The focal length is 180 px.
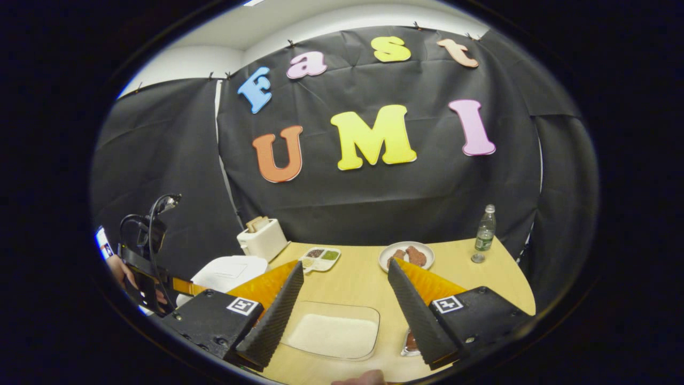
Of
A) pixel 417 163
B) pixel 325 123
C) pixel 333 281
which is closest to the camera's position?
pixel 333 281

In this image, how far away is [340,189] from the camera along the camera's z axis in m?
0.772

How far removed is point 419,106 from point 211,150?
1.119 m

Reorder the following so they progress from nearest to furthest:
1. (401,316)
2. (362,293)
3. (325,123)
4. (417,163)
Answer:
(401,316)
(362,293)
(417,163)
(325,123)

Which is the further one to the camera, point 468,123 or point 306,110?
point 306,110

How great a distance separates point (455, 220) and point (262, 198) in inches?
38.71

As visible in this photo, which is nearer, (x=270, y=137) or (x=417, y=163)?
(x=417, y=163)

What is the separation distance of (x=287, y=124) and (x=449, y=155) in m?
0.778

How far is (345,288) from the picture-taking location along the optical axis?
0.457 m

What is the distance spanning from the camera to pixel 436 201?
658 millimetres

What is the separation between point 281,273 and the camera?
12.0cm

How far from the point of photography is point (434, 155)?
2.054 ft

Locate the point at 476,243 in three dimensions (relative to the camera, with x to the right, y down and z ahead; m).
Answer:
(0.424, 0.168, 0.402)

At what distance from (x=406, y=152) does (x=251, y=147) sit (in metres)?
0.811

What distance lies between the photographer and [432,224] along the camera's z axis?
0.683 m

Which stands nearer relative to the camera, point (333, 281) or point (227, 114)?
point (333, 281)

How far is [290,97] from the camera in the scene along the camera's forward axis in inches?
28.77

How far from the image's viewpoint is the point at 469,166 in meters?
0.576

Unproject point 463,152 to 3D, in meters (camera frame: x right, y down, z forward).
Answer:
(0.511, -0.213, 0.574)

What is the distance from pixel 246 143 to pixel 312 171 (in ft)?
1.517

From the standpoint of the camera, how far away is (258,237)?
24.09 inches

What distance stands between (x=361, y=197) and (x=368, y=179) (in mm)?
96

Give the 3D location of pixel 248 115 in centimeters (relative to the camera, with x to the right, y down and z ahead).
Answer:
(-54.8, -53.6, 78.3)
